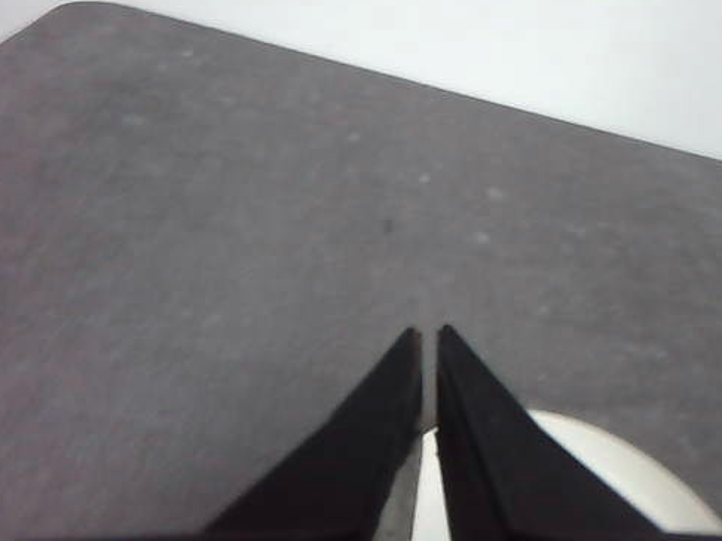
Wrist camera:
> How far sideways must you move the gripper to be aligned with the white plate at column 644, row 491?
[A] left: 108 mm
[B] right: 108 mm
[B] right: 108 mm
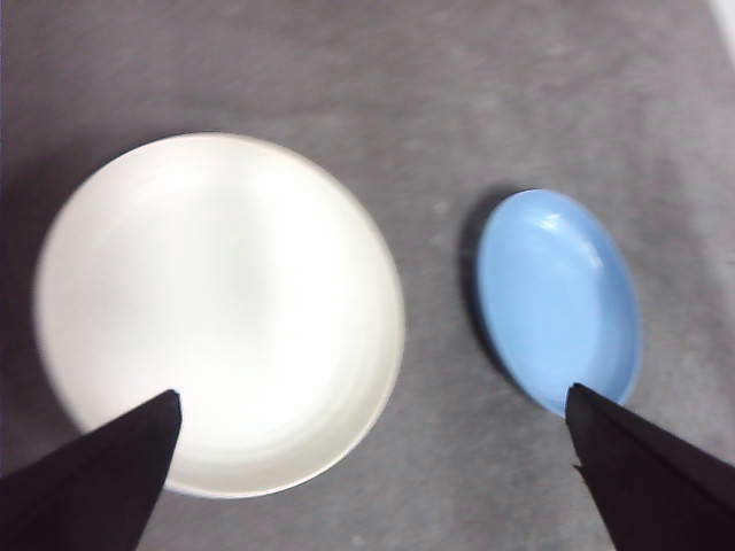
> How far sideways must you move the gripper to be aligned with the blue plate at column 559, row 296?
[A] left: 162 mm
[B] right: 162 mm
[B] right: 162 mm
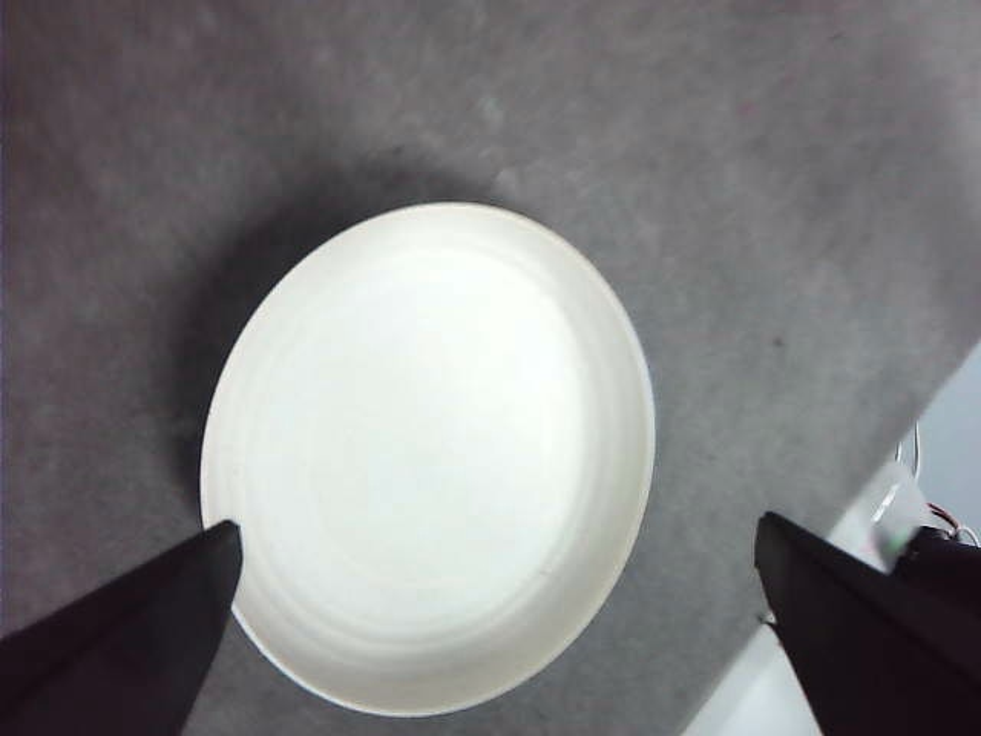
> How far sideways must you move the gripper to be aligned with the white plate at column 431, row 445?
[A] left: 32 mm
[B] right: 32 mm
[A] left: 32 mm
